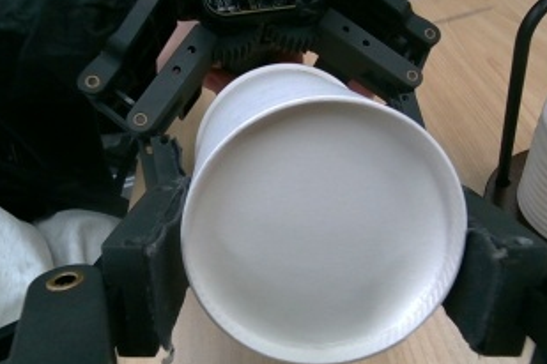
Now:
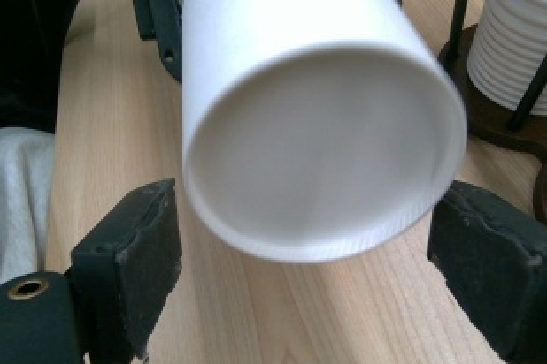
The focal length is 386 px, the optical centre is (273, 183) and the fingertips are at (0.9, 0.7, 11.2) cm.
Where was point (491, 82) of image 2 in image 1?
[542, 220]
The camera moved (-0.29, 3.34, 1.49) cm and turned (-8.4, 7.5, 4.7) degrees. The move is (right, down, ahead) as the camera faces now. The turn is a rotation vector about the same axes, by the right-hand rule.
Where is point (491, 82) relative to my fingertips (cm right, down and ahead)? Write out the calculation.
Match in image 1: (542, 220)
Lens distortion: small
Corrected for the turn = (542, 220) rotated by (8.4, -7.5, -4.7) degrees = (473, 144)
Shift in y = 144 − 82 = 62 px
Pixels from centre = 144 − 183 = -39 px
Depth = (focal length × move down − pixels from centre × move ahead) ÷ shift = (386 × 3.34 − (-39) × 1.49) ÷ 62 = (1289.24 − (-58.11)) ÷ 62 = 1347.35 ÷ 62 = 21.7 cm
Right of the camera = (x − centre x) × depth ÷ focal length = (491 − 273) × 21.7 ÷ 386 = 12.3 cm
Down from the camera = (y − centre y) × depth ÷ focal length = (82 − 183) × 21.7 ÷ 386 = -5.7 cm
Offset = (right, down, depth) − fingertips = (12.3, -5.7, 21.7) − (0.9, 0.7, 11.2) = (11.4, -6.4, 10.5) cm
Between the fingers? no
